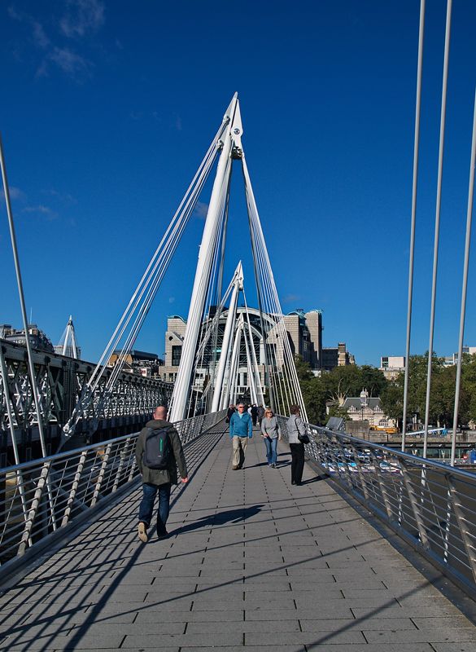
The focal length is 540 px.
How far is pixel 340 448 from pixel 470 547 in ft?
18.6

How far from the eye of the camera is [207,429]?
1106 inches

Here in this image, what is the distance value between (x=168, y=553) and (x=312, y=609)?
6.16 feet

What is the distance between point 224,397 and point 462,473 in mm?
50230

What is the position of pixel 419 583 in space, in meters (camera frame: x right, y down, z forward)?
(1.38, 1.96, 4.14)

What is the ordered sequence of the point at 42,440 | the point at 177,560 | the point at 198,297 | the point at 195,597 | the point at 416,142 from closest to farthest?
the point at 195,597
the point at 177,560
the point at 42,440
the point at 416,142
the point at 198,297

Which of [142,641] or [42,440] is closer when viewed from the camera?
[142,641]

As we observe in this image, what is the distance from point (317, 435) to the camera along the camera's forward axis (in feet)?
40.8

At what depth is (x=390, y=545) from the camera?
17.5ft

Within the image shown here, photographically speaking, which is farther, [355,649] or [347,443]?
[347,443]

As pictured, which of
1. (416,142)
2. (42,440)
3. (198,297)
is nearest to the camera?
(42,440)

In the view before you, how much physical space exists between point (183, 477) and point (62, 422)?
22.3 m

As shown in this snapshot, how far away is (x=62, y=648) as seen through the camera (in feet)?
10.2

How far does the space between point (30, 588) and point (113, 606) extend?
2.59ft

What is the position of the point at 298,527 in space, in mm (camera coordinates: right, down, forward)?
(679, 2271, 6145)

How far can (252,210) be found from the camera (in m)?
21.5

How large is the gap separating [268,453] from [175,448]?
6.94 m

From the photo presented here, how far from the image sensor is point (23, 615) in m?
3.58

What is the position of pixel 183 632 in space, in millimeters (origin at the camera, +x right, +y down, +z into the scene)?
(-331, 1861, 3311)

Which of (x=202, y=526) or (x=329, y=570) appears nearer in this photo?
(x=329, y=570)

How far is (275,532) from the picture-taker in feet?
19.4

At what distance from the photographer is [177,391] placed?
53.2ft

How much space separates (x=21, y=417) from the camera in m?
25.2
